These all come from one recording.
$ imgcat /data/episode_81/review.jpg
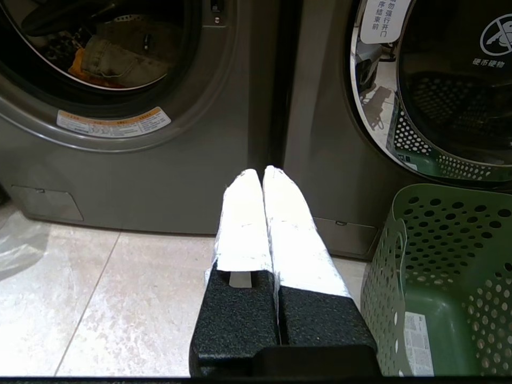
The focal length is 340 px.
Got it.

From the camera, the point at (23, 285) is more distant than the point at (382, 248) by 0.140 m.
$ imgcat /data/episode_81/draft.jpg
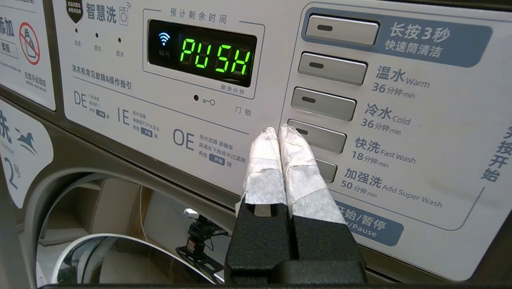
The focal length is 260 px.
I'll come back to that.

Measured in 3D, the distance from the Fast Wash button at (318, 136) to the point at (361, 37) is 0.049 m.
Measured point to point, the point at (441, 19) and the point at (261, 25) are 0.077 m apart.
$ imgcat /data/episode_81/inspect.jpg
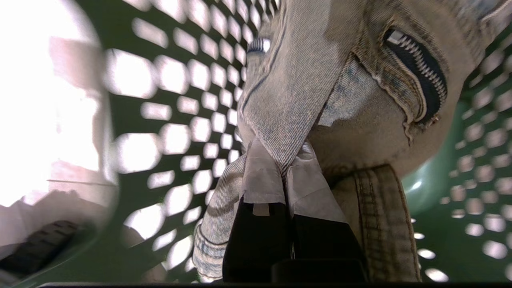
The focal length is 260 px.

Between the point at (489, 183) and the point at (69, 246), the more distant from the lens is the point at (69, 246).
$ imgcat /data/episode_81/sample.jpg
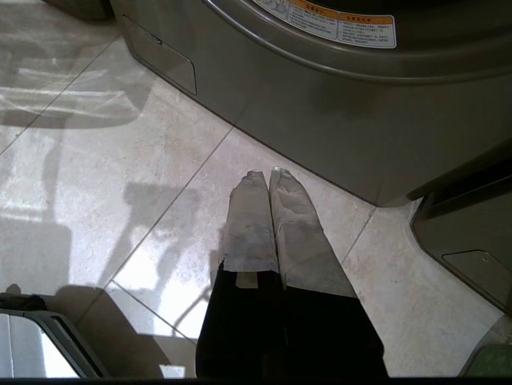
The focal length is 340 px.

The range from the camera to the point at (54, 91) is 0.703 m.
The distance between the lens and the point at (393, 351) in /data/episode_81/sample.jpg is 0.634 m.
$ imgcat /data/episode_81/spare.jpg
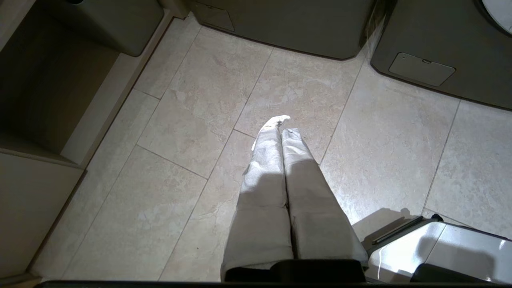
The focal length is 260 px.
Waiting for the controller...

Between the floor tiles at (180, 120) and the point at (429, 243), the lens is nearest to the point at (429, 243).
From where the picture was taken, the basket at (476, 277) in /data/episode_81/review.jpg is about 0.772 m away.
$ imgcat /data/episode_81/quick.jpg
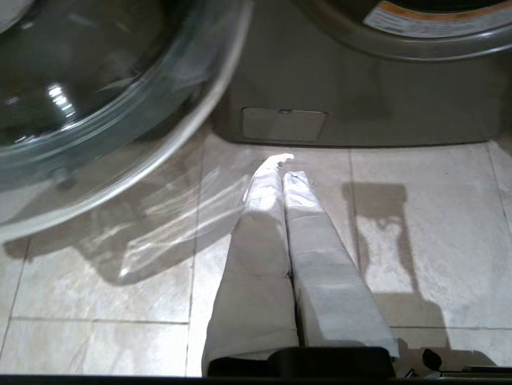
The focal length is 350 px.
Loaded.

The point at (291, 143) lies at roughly 0.695 m from the camera.
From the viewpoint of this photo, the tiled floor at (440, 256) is 0.696 m away.
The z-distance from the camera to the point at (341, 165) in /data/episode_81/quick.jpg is 0.736 m.
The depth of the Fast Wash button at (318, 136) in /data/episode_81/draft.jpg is 0.133 m.
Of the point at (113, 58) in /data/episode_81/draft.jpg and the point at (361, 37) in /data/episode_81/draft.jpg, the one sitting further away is the point at (113, 58) in /data/episode_81/draft.jpg.
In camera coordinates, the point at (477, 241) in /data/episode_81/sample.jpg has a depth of 0.553 m.
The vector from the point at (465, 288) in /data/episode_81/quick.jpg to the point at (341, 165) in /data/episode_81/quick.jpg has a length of 0.339 m.
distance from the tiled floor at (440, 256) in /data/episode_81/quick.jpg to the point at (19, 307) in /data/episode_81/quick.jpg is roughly 0.753 m
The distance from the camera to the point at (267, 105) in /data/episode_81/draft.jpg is 0.139 m.
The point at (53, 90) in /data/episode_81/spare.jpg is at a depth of 1.108 m.
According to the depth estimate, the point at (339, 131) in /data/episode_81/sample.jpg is 0.531 m from the camera.
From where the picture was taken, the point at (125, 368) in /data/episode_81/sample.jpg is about 0.582 m away.
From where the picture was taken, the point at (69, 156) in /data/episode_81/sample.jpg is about 0.670 m away.
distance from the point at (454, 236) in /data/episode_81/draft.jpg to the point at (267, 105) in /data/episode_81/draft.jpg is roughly 0.109 m
